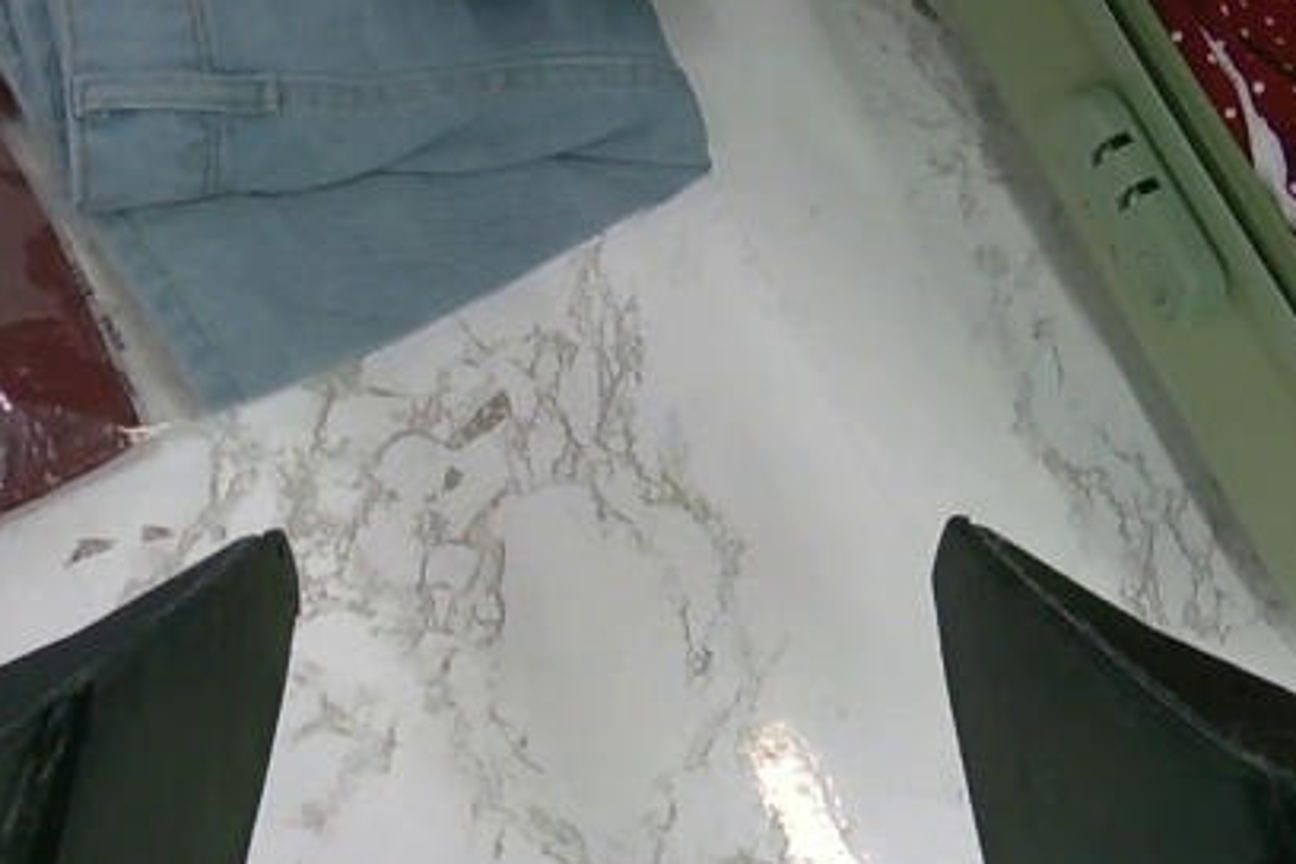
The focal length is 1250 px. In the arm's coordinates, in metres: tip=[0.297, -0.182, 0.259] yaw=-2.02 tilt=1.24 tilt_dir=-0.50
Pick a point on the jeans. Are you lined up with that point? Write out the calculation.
Jeans: pixel (306, 115)
Where the gripper would land, going straight down: (514, 745)
Gap right in the picture ~ -0.073 m
Gap up in the picture ~ 0.186 m
Picture right, in the arm's axes = (cos(yaw), sin(yaw)) = (cos(-2.02), sin(-2.02)) = (-0.434, -0.901)
Picture up, in the arm's axes = (-sin(yaw), cos(yaw)) = (0.901, -0.434)
Move = gap right * picture right + gap up * picture up = -0.073 * (-0.434, -0.901) + 0.186 * (0.901, -0.434) = (0.199, -0.015) m
Goal = tip + move = (0.297, -0.182) + (0.199, -0.015) = (0.496, -0.197) m
Distance to move = sqrt(0.199**2 + (-0.015)**2) = 0.200 m
Lined up (within 0.02 m)? 0.200 >= 0.02, so no
